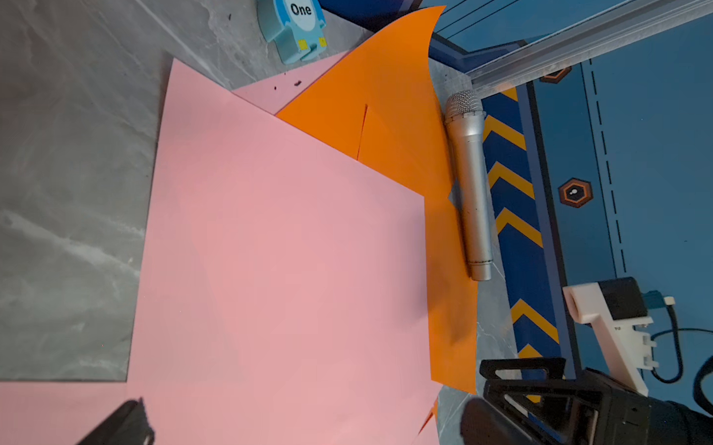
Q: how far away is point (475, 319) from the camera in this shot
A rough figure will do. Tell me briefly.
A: I'd say 0.48m.
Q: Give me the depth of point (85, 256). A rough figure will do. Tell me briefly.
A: It's about 0.13m away.
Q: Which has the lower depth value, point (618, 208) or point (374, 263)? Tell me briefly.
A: Point (374, 263), I think.
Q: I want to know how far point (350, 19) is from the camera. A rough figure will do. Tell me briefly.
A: Point (350, 19) sits about 0.36m away.
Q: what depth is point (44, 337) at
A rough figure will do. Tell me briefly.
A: Close to 0.11m.
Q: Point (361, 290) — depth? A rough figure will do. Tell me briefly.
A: Estimated at 0.28m.
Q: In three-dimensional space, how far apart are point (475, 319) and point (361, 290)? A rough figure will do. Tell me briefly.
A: Approximately 0.26m.
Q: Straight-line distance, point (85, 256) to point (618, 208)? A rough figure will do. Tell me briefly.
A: Straight line: 0.69m.
